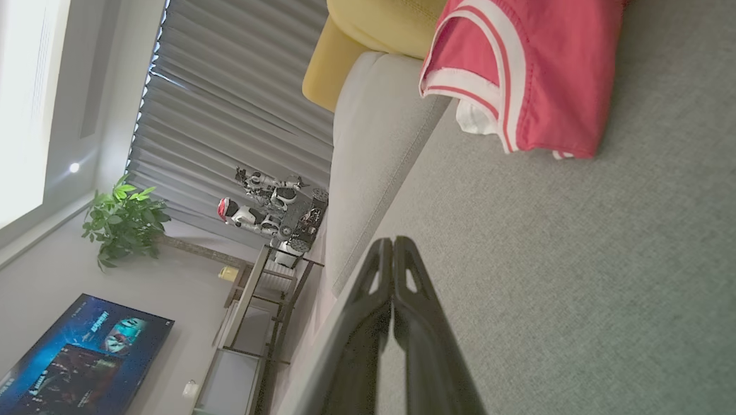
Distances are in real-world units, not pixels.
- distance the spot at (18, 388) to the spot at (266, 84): 307 centimetres
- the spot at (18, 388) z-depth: 209 centimetres
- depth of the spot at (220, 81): 368 centimetres
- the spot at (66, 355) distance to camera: 237 centimetres
